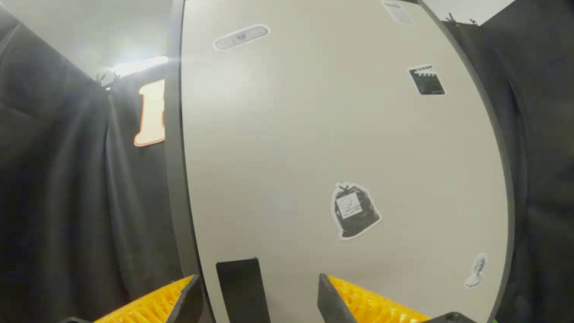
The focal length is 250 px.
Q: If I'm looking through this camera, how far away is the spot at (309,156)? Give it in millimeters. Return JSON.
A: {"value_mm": 208}
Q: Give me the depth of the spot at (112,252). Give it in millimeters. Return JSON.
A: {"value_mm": 773}
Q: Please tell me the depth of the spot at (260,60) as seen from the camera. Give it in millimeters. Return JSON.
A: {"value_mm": 231}
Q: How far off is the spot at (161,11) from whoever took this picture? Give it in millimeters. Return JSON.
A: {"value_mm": 1147}
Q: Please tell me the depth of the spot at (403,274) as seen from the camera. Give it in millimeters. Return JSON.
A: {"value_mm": 188}
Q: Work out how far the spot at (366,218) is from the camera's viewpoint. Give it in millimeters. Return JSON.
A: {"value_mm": 198}
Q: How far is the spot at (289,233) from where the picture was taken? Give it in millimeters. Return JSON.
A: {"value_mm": 190}
